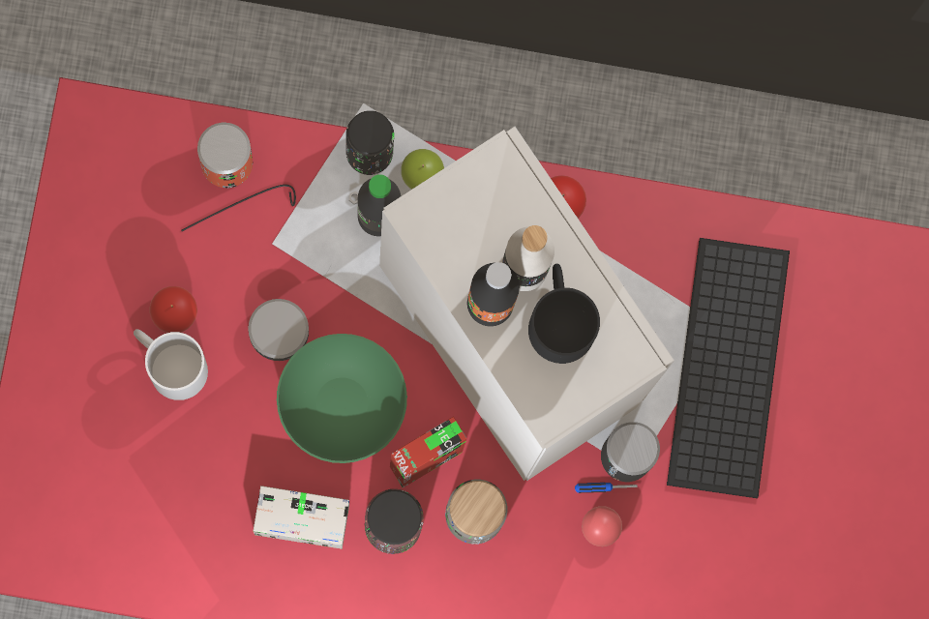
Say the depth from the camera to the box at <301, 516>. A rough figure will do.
About 4.3m.
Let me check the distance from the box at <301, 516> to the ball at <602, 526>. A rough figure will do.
About 0.4m.
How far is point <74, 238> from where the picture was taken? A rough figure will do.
About 4.4m.
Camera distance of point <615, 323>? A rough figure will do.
About 3.9m.
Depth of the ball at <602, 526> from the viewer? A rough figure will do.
About 4.3m.
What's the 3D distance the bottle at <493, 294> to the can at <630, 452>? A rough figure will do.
About 0.6m.
